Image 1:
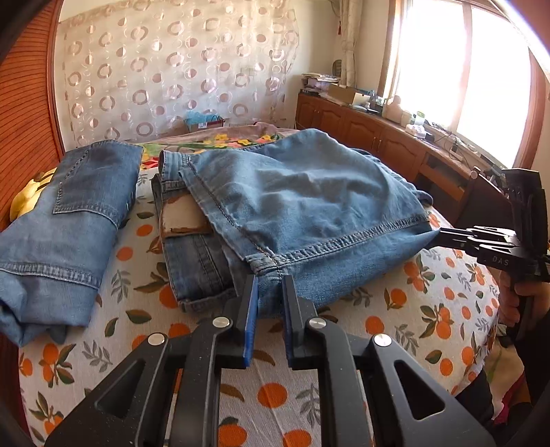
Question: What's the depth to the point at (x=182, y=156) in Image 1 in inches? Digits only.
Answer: 9.5

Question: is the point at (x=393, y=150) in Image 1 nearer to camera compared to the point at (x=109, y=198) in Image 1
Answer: No.

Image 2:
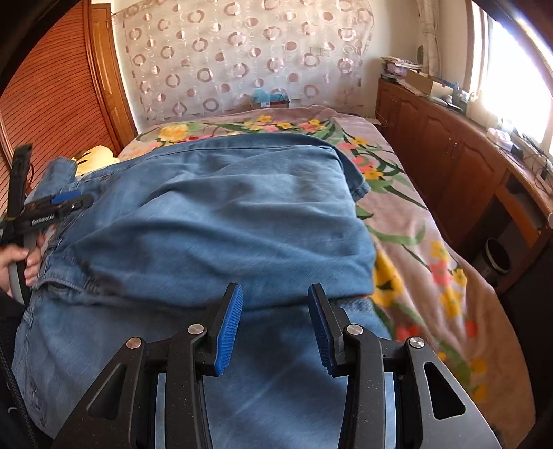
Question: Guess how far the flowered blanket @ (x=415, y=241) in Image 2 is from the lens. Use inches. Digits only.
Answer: 18.0

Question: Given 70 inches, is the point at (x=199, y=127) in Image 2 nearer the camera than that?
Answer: Yes.

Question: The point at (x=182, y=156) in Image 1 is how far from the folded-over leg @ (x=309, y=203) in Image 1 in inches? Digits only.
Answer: 6.7

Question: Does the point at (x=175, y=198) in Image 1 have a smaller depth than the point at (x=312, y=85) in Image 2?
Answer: Yes.

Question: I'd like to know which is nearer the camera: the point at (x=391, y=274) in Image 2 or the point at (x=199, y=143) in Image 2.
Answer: point at (x=199, y=143) in Image 2

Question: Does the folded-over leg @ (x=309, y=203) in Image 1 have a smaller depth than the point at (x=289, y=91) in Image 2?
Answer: Yes.

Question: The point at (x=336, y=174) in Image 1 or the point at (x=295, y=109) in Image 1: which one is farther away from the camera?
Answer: point at (x=295, y=109) in Image 1

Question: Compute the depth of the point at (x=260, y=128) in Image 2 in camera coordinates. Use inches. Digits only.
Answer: 37.3

